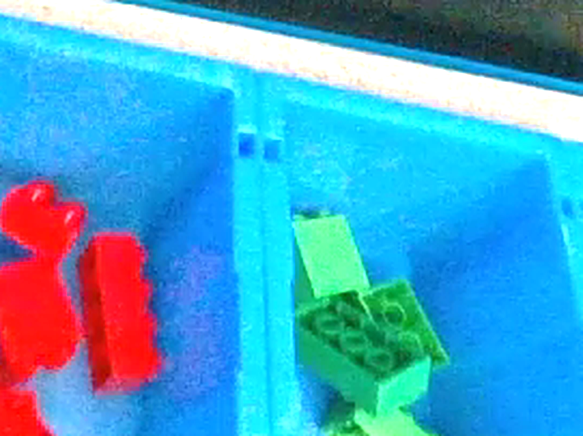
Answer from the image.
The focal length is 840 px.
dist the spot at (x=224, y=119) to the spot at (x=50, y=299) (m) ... 0.10
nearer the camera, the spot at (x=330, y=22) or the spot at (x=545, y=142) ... spot at (x=545, y=142)
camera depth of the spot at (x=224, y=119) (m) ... 0.33
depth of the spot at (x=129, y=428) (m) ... 0.36
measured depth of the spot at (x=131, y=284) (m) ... 0.36
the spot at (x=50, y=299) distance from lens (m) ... 0.34
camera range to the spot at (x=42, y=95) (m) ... 0.32
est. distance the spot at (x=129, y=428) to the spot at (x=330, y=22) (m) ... 0.29
